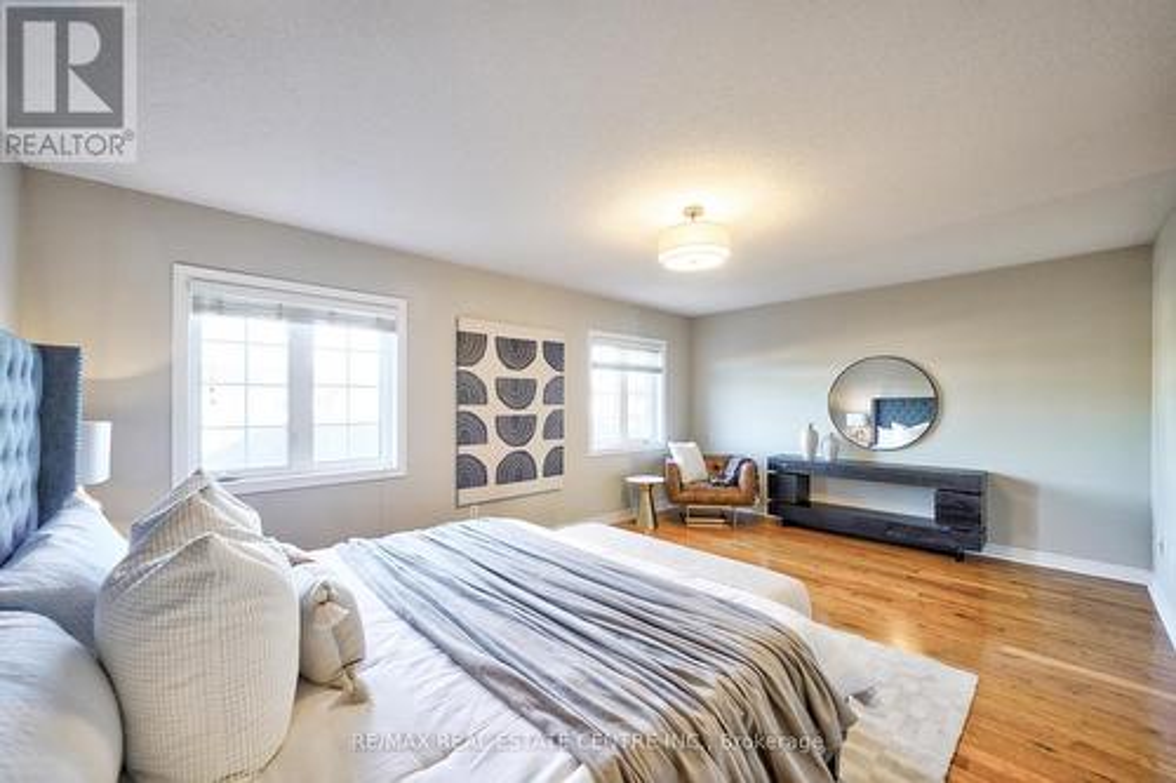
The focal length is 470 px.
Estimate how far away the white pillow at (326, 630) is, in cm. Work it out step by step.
Endpoints: (295, 565), (360, 700)
Actual span ≈ 38.6 cm
Apparent span = √((360 - 295)² + (700 - 565)²) = 150 px
Depth = focal length × actual span / apparent span = 470 × 38.6 / 150 = 120.9 cm
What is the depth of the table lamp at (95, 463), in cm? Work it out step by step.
Endpoints: (91, 420), (89, 497)
Actual span ≈ 33.1 cm
Apparent span = √((91 - 89)² + (497 - 420)²) = 77 px
Depth = focal length × actual span / apparent span = 470 × 33.1 / 77 = 202.0 cm
